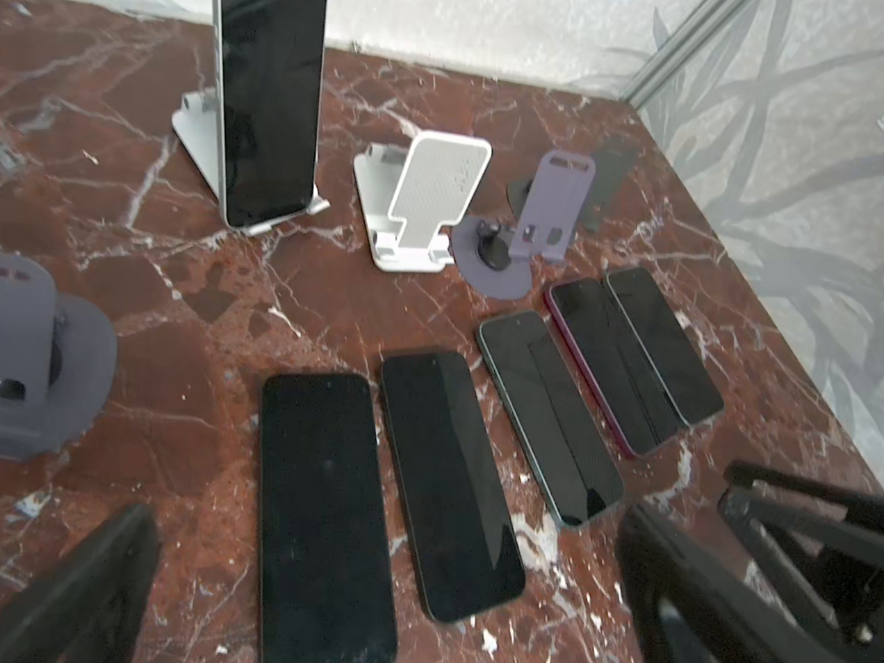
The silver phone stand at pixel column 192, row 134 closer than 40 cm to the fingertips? Yes
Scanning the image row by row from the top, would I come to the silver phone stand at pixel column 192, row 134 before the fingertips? Yes
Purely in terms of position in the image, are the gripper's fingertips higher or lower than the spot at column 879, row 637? Higher
